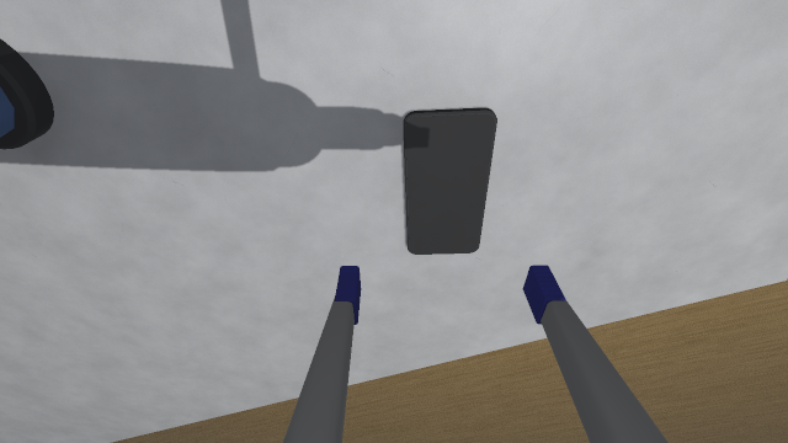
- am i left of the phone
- Yep
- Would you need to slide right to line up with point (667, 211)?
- Yep
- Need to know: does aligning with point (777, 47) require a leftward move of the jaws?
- Nope
